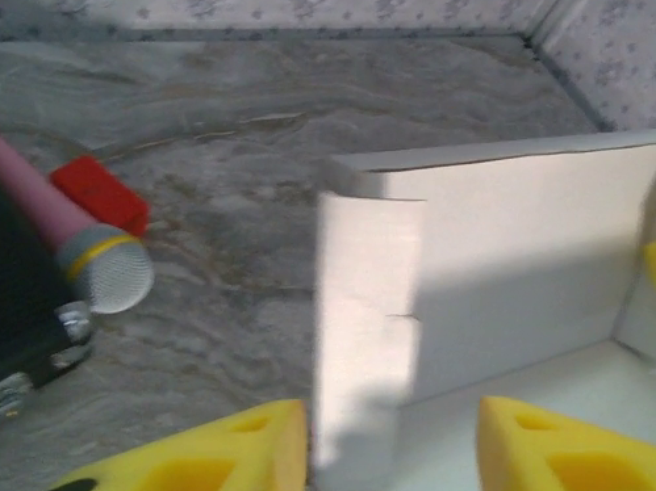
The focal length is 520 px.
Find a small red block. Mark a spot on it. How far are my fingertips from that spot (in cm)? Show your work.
Where the fingertips would meet: pixel (388, 427), depth ≈ 9.3 cm
Small red block: pixel (83, 179), depth ≈ 35.0 cm
Ahead = object depth - fingertip depth = 35.0 - 9.3 = 25.7 cm
Right of the fingertips ≈ -20.5 cm
Down from the fingertips ≈ -7.2 cm
Total distance = √(ahead² + right² + down²) = √(25.7² + (-20.5)² + (-7.2)²) = 33.7 cm
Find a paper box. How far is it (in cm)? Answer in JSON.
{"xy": [475, 261], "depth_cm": 22.5}
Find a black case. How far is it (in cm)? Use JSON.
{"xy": [23, 327], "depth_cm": 25.4}
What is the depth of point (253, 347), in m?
0.361
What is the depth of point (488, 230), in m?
0.221
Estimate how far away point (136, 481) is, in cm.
6.4
